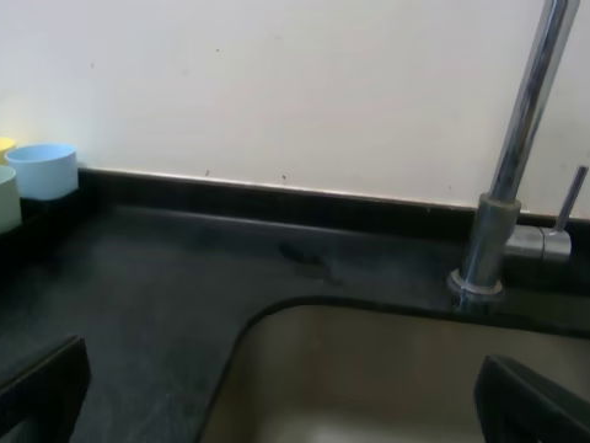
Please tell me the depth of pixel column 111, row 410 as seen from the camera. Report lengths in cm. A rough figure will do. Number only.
27

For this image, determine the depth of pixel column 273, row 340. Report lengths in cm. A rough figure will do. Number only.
37

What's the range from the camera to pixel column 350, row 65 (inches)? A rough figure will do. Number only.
18

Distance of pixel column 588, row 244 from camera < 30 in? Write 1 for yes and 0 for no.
1

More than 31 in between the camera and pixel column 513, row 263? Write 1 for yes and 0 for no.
0

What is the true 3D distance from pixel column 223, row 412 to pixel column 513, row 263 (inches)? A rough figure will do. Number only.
13

